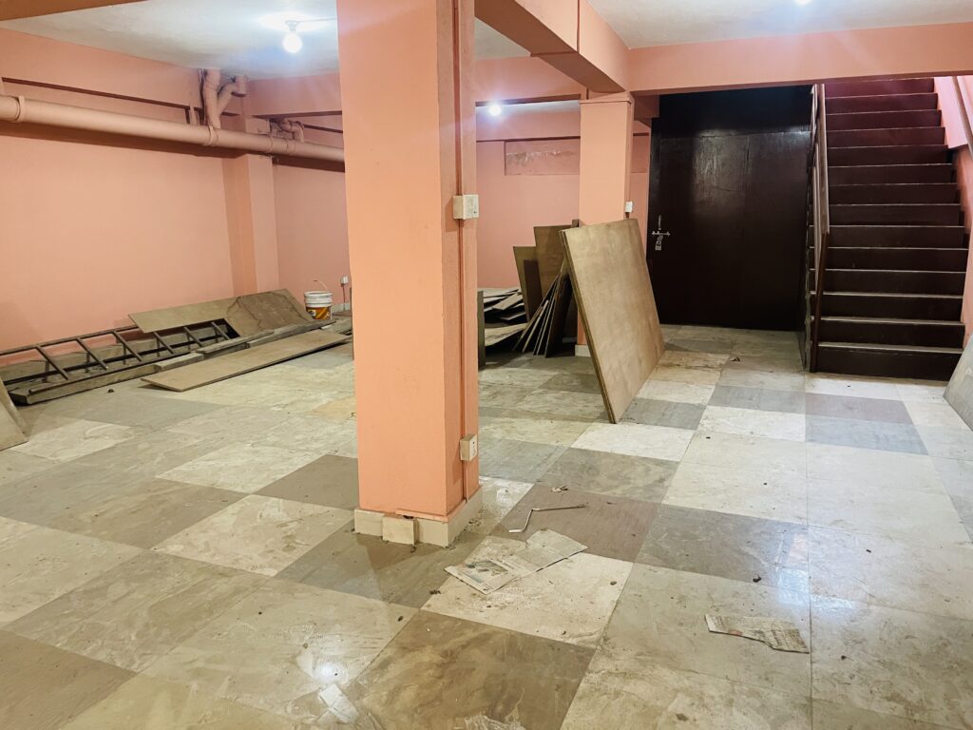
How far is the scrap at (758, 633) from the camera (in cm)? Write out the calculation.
Edges: (704, 619), (805, 641)
Real span ≈ 32.9 cm
Span in pixels = √((805 − 704)² + (641 − 619)²) = 103 px
Focal length ≈ 730 px
Depth = focal length × real span / span in pixels = 730 × 32.9 / 103 = 233.2 cm
